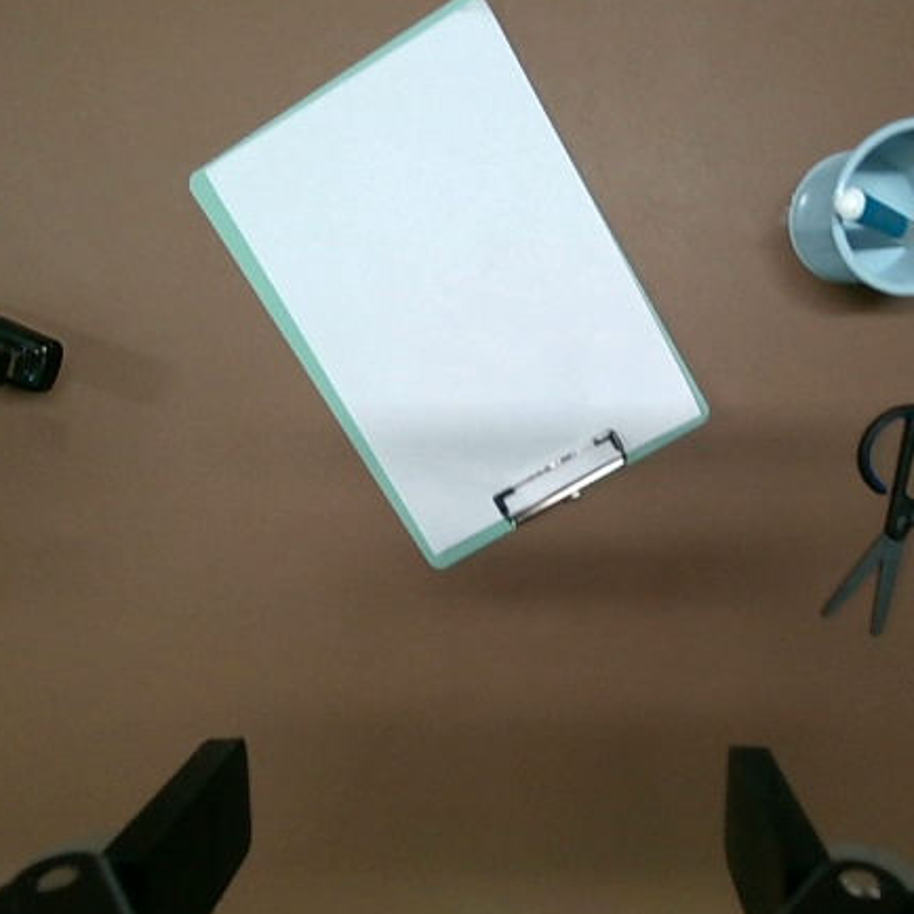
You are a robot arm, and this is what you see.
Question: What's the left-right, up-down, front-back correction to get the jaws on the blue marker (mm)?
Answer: 167 mm right / 162 mm up / 264 mm forward.

